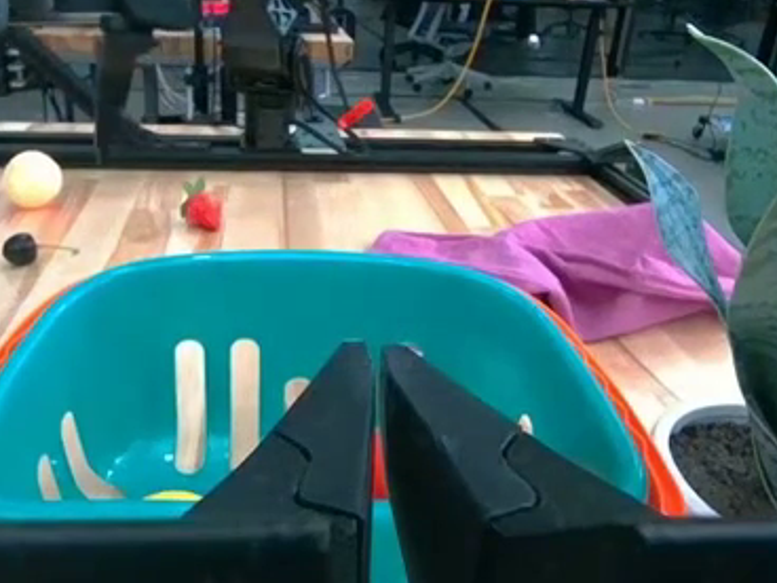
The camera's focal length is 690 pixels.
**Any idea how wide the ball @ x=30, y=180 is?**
5.0 centimeters

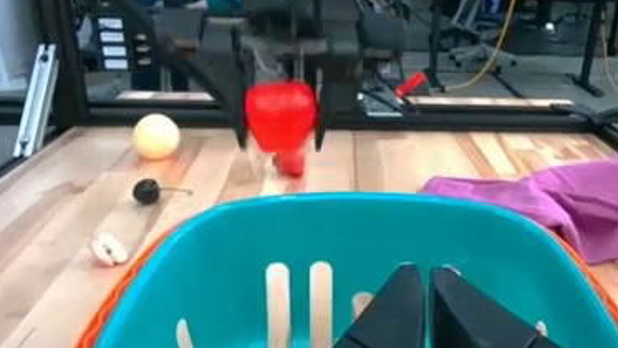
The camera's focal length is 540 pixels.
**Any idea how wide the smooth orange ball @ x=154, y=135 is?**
5.0 centimeters

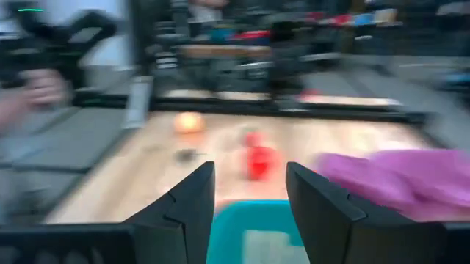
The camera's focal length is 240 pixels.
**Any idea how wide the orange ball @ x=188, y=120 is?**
5.2 centimeters

